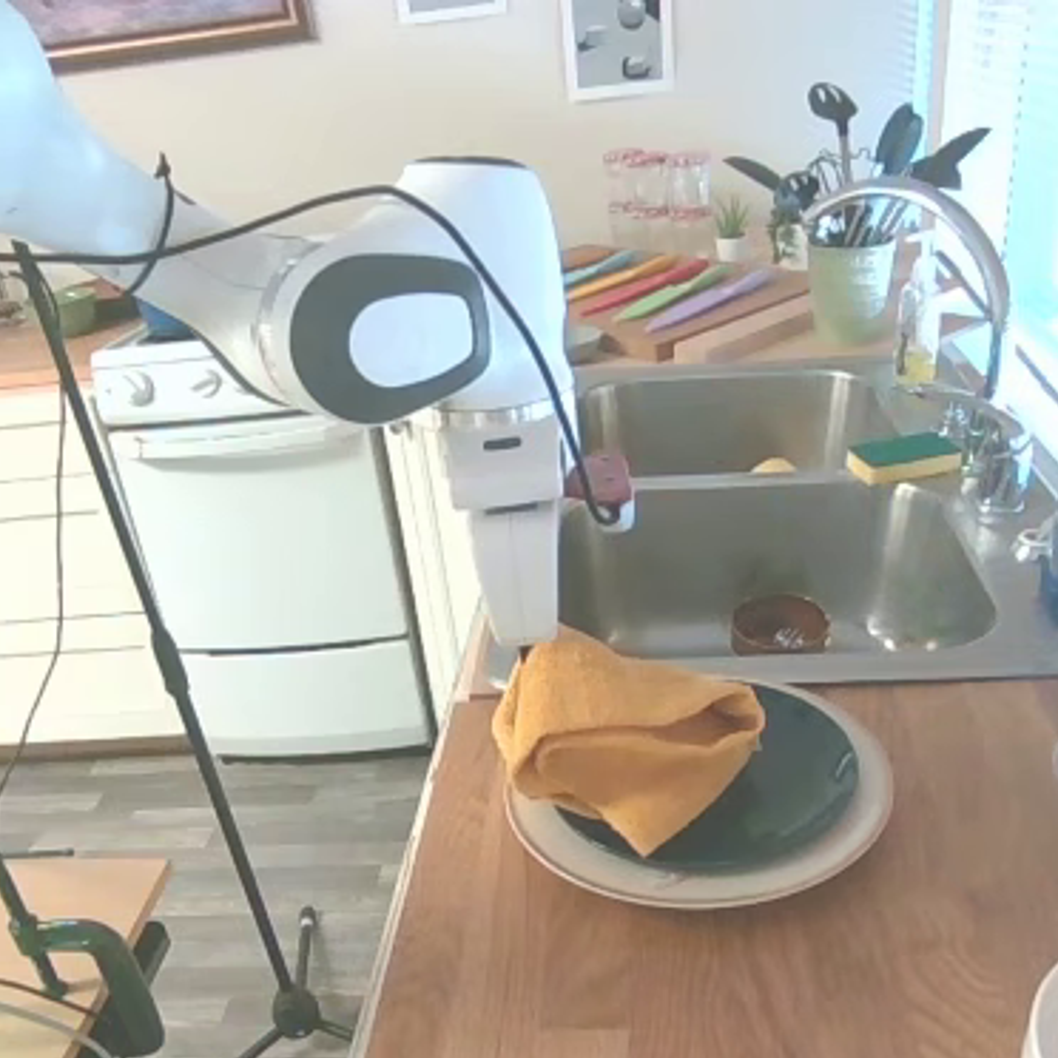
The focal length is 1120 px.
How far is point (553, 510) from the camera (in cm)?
62.0
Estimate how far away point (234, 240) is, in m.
0.639
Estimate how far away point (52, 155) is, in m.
0.516
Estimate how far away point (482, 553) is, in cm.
61.9
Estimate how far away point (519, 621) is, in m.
0.631
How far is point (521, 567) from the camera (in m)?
0.619
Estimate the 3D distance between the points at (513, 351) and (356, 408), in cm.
10.0
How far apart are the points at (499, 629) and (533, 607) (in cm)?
2.4
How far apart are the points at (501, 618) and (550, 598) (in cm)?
3.0
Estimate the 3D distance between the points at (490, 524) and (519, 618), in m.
0.055
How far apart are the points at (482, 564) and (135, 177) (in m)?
0.274
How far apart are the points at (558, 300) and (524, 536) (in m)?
0.137
